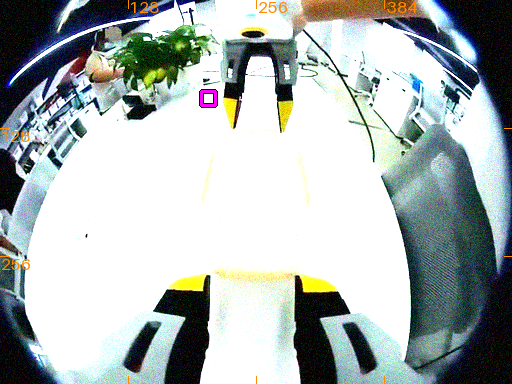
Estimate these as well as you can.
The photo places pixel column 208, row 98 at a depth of 18.2 inches.
